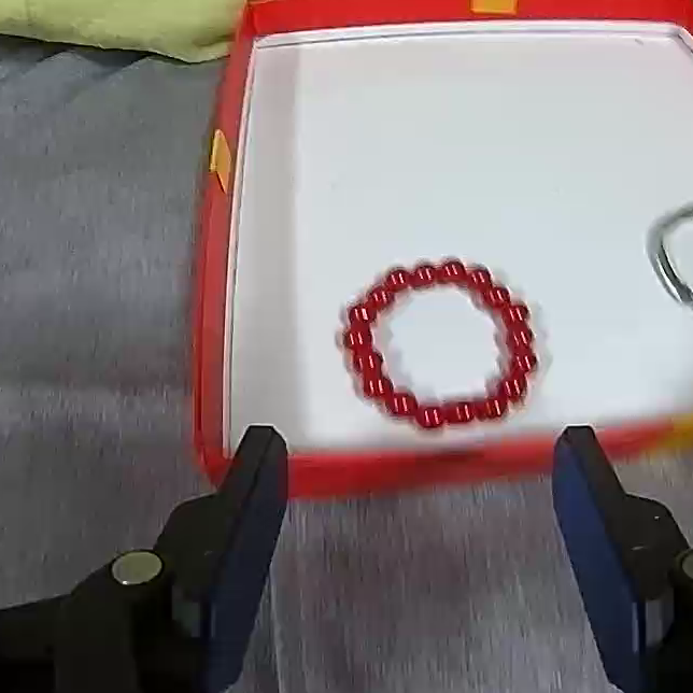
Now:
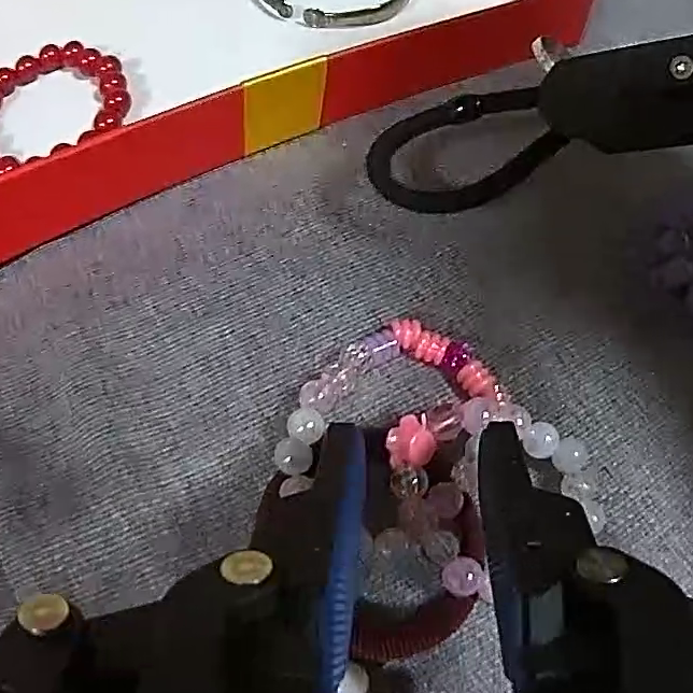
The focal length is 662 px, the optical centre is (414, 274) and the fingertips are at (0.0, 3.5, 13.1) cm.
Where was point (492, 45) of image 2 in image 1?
out of view
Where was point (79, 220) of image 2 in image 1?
[462, 479]
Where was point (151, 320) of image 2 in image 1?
[520, 610]
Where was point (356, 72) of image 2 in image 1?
out of view
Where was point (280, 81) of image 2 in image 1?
out of view
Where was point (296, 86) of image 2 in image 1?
out of view
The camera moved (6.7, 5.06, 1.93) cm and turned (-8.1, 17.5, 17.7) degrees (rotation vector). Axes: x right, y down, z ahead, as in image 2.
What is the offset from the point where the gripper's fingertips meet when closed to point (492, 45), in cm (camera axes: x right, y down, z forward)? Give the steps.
Match in image 1: out of view, so can't triangulate
Depth ≈ 21.2 cm
Right of the camera ≈ 2.6 cm
Down from the camera ≈ -7.7 cm
Offset = (right, down, depth) - fingertips = (2.6, -7.7, 21.2) - (0.0, 3.5, 13.1) = (2.6, -11.2, 8.1) cm
Is that point where the fingertips would close? no
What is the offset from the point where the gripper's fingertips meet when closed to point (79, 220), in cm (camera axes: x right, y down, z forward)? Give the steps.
Match in image 1: (462, 479)
Lens distortion: too large to triangulate
Depth ≈ 16.8 cm
Right of the camera ≈ -9.4 cm
Down from the camera ≈ -1.5 cm
Offset = (right, down, depth) - fingertips = (-9.4, -1.5, 16.8) - (0.0, 3.5, 13.1) = (-9.4, -5.0, 3.7) cm
Is that point where the fingertips would close? no
